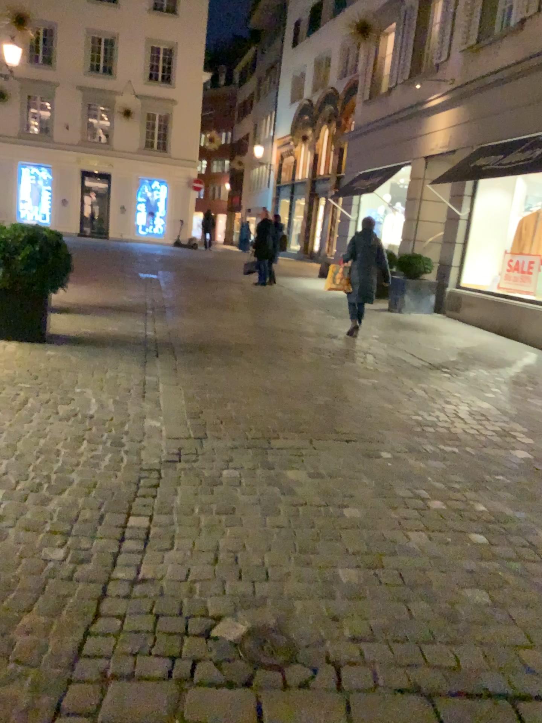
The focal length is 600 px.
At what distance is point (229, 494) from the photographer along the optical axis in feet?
9.47

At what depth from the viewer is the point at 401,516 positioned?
9.20ft

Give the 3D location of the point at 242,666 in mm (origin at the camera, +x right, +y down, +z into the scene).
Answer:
(-80, 925, 1780)

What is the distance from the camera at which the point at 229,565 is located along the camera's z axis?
229 centimetres

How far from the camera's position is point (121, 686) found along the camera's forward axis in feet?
5.45

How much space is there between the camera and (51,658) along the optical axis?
1.74 meters

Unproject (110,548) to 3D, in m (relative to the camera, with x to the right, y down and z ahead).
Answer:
(-0.61, 0.75, 2.31)

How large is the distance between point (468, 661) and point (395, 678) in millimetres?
266

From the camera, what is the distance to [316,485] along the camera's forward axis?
10.0 feet

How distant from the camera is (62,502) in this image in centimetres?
259

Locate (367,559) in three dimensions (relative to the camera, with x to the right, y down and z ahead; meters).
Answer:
(0.39, 0.82, 2.41)

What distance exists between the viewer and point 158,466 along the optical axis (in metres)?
3.11

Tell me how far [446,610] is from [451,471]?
138 cm

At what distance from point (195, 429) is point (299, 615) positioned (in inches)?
71.3

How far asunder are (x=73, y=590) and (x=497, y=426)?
3288 mm

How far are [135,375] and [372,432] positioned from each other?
1.91m

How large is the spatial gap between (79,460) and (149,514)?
63 centimetres

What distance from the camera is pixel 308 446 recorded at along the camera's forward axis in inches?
142
